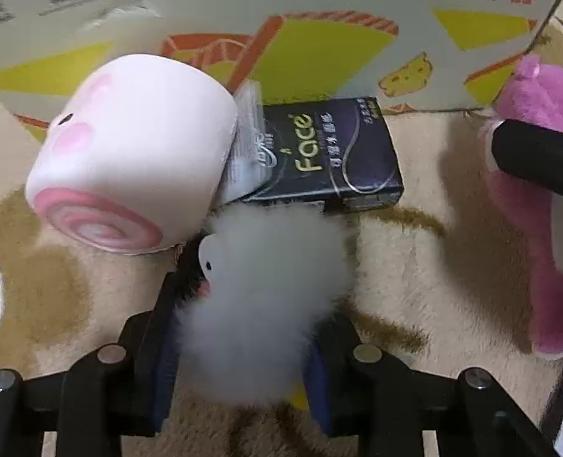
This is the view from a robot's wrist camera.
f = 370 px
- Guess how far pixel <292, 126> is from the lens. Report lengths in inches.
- 5.8 inches
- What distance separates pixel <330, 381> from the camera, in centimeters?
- 7.7 centimeters
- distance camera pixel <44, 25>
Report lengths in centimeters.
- 8.7 centimeters
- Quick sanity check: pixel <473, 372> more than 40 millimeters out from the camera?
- Yes
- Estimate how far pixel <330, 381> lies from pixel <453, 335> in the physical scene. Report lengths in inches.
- 3.4 inches
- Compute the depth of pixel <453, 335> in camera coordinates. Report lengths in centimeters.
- 13.8 centimeters
